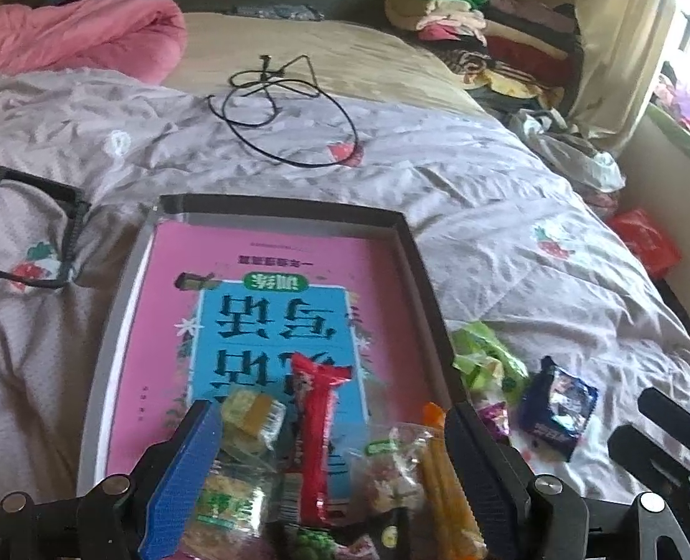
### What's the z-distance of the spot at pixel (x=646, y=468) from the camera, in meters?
0.112

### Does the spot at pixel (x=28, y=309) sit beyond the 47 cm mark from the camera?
No.

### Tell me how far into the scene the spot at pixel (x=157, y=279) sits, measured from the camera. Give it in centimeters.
27.2

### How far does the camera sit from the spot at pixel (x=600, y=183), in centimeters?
118.2

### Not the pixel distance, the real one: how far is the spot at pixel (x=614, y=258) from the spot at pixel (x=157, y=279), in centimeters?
55.1

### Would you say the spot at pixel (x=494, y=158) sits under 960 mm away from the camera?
Yes.

